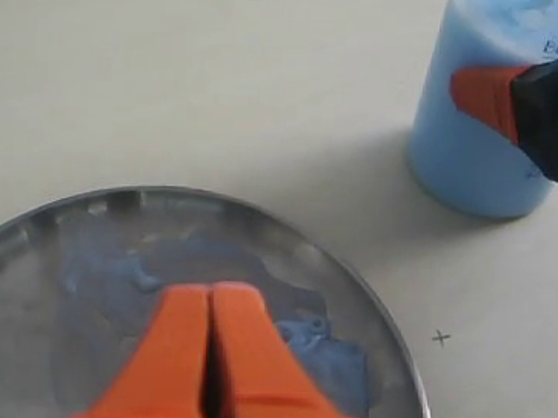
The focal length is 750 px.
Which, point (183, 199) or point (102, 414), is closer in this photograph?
point (102, 414)

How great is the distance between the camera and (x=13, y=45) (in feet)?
1.73

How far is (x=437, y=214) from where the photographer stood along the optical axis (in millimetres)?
452

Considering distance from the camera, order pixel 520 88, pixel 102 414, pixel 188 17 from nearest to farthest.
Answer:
pixel 102 414 → pixel 520 88 → pixel 188 17

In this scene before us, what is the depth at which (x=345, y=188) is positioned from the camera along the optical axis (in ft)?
1.51

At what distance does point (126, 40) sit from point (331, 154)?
179 mm

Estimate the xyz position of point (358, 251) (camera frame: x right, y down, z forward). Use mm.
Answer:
(44, 23, 432)

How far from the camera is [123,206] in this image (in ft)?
1.41

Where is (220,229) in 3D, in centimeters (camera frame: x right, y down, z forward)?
(-3.3, 1.2, 42.6)

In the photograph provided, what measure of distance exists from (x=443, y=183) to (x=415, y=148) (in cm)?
2.9

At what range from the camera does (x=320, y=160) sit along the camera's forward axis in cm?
47.4

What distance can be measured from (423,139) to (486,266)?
78 mm

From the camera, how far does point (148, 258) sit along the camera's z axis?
0.41m

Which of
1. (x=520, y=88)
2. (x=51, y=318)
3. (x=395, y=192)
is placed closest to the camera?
(x=520, y=88)

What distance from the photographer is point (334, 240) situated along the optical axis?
43.5 centimetres

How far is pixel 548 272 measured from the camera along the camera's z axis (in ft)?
1.42

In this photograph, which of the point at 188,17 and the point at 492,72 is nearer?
the point at 492,72

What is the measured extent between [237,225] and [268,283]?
3.8 cm

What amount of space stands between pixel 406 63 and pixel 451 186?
132 millimetres

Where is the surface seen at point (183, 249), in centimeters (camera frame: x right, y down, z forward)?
(-5.3, 2.3, 42.0)

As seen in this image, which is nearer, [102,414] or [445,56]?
[102,414]

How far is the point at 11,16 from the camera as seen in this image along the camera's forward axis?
548 mm

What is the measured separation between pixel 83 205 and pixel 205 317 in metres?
0.34
